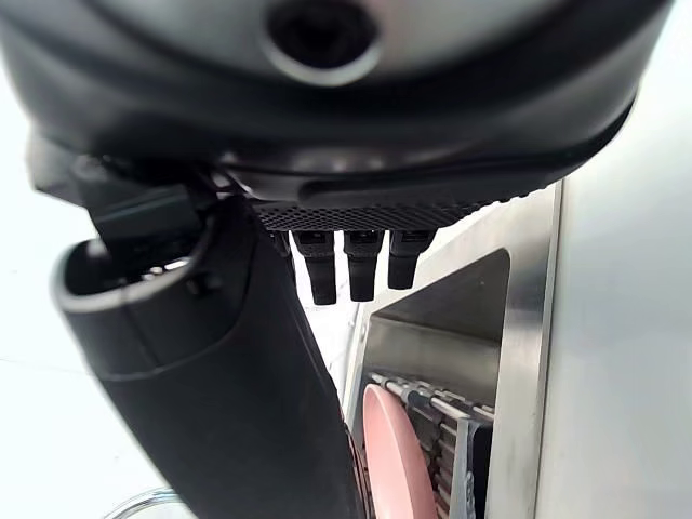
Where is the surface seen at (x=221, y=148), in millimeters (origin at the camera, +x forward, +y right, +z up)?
(51, -19, 19)

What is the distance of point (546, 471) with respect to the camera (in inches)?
4.13

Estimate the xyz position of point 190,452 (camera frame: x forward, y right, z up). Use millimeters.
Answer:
(55, -26, -31)

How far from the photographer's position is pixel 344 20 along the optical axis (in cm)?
3.9

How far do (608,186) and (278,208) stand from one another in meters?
0.096

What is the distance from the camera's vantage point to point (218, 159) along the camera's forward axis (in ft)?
0.173

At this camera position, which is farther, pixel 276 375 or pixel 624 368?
pixel 624 368

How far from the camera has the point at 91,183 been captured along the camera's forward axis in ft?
0.160

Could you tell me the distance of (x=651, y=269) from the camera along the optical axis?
0.255 feet

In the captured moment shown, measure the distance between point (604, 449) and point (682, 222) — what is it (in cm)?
6.0

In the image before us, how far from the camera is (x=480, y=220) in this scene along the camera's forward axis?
0.565 feet

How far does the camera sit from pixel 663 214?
76 millimetres

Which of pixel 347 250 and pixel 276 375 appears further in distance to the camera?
pixel 347 250

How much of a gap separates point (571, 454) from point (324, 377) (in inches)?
3.21

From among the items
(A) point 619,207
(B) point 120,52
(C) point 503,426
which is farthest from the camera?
(C) point 503,426

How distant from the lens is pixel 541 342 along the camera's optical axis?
4.42 inches

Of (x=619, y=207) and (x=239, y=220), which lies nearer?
(x=239, y=220)

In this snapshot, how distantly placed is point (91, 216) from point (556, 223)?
13.3 cm

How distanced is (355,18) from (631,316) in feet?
0.305

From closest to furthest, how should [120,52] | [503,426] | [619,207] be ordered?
[120,52]
[619,207]
[503,426]

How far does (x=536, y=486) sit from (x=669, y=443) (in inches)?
2.04

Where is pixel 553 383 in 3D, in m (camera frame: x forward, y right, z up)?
(0.109, 0.070, -0.037)

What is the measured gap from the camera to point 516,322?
128 millimetres
